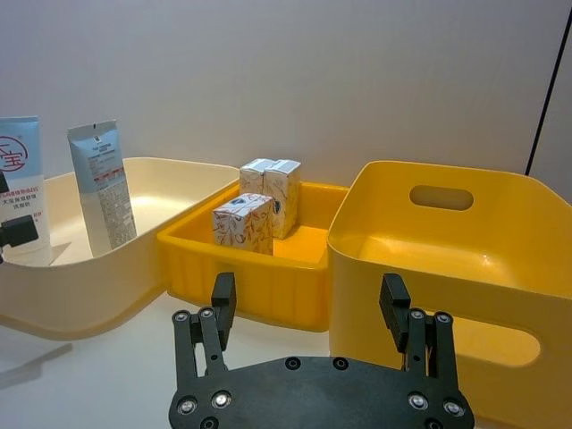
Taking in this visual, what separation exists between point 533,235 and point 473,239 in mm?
83

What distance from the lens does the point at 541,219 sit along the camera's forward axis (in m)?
0.385

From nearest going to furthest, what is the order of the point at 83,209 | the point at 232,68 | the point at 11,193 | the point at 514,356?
the point at 514,356 → the point at 83,209 → the point at 11,193 → the point at 232,68

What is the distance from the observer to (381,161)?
1.573 feet

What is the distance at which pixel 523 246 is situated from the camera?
0.417 m

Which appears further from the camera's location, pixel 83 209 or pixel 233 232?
pixel 83 209

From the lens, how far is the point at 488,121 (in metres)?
0.430

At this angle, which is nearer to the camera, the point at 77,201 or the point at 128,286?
the point at 128,286

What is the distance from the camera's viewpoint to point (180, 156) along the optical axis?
61.1 centimetres

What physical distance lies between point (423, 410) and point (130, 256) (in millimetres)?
292

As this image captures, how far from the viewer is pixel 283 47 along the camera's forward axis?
1.586ft

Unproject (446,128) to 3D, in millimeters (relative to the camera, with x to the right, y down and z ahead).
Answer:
(205, -111, 450)

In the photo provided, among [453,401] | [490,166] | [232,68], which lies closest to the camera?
[453,401]

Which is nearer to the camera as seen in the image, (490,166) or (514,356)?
(514,356)

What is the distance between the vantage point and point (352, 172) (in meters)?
0.514

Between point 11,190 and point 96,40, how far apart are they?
331 millimetres

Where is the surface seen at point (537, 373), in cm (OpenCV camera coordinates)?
(15.6, 9.9, 21.7)

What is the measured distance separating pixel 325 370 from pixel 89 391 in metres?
0.240

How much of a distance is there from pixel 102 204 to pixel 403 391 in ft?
1.118

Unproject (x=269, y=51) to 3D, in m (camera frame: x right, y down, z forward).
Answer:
(-0.025, -0.230, 0.492)

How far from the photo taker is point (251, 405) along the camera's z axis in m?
0.108

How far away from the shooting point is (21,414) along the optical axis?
0.822ft

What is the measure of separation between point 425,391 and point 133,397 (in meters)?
0.239
